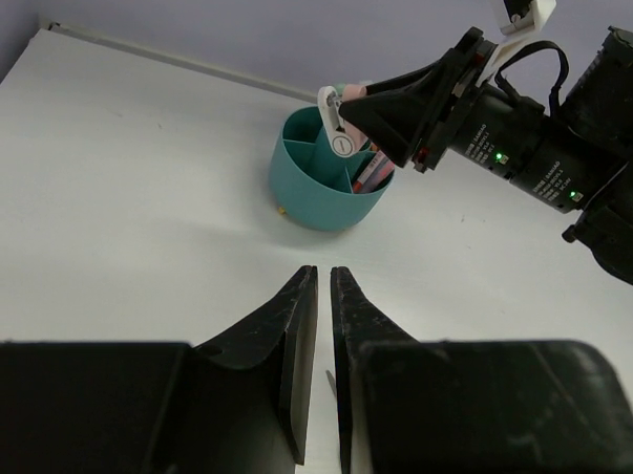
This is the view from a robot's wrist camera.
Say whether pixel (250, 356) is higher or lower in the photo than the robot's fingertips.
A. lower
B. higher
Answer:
A
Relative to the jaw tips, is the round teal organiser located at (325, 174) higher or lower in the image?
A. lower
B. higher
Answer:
B
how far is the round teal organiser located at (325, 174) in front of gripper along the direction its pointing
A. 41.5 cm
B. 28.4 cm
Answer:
B
